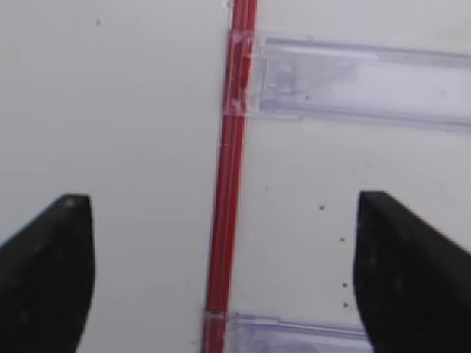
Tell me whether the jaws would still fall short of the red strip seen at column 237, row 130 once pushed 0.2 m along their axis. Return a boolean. False
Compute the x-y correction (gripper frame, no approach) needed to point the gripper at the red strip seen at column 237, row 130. Right by 0.008 m, then down by 0.039 m
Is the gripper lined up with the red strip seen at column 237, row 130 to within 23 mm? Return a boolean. False
